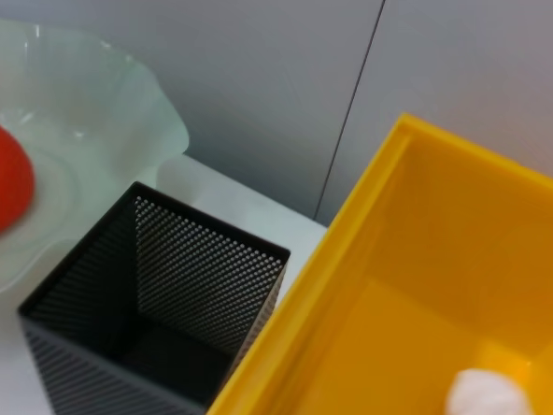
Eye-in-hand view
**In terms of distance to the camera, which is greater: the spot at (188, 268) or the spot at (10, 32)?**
spot at (10, 32)

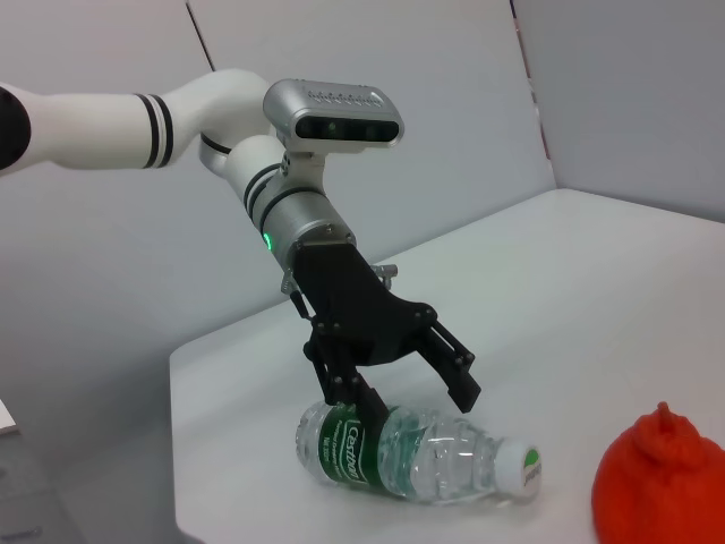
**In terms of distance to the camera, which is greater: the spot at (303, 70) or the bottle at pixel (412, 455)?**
spot at (303, 70)

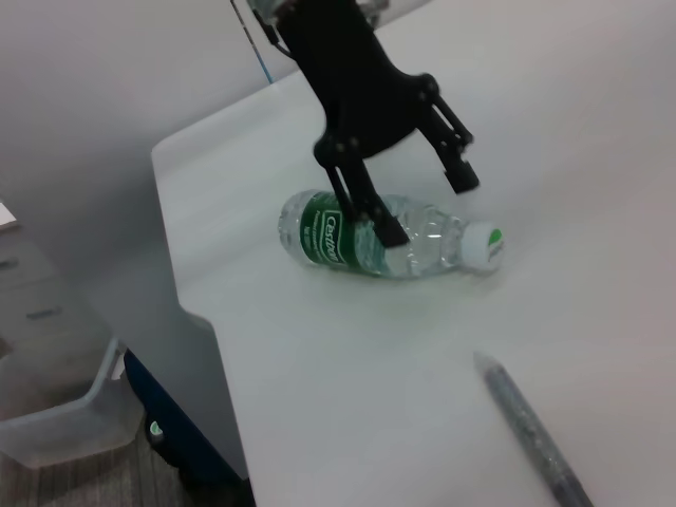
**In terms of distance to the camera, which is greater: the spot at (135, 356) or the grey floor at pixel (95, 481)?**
grey floor at pixel (95, 481)

